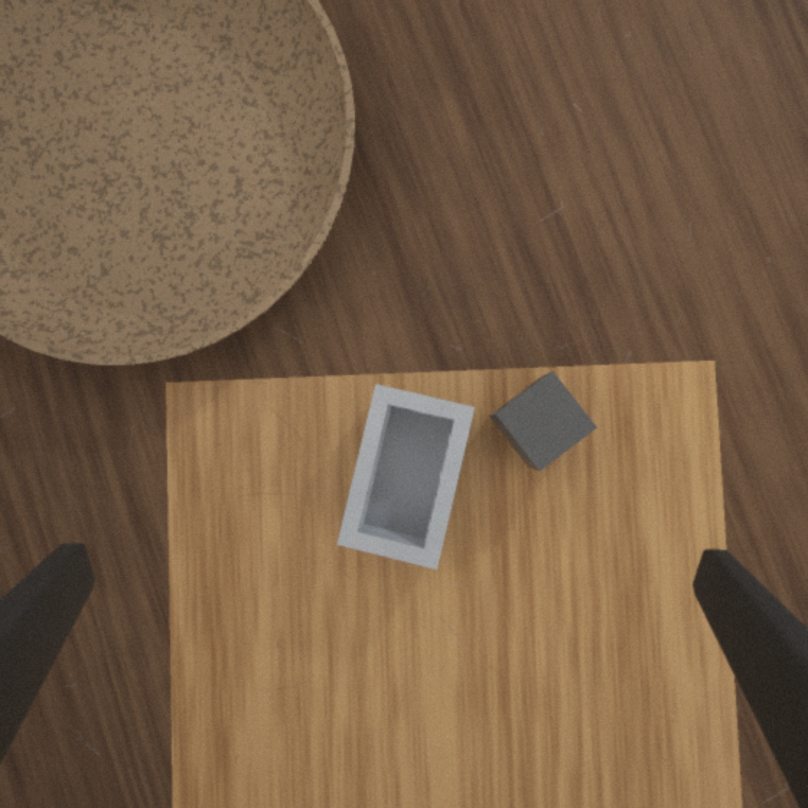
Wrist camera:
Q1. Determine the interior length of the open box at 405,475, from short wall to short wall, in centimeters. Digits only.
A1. 6.3

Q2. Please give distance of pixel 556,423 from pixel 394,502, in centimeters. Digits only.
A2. 9.2

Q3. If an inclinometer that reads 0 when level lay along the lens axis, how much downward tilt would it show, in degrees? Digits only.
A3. 86

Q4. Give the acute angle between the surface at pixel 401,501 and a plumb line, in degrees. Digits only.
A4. 90

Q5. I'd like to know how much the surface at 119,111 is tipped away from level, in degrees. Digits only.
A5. 0

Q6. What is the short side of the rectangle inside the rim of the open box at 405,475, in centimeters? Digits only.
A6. 3.3

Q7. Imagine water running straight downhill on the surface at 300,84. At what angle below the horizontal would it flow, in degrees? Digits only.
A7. 26

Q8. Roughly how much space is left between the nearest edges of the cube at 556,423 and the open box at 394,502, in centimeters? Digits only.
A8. 1.0

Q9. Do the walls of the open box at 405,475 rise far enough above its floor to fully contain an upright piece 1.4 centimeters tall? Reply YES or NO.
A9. YES

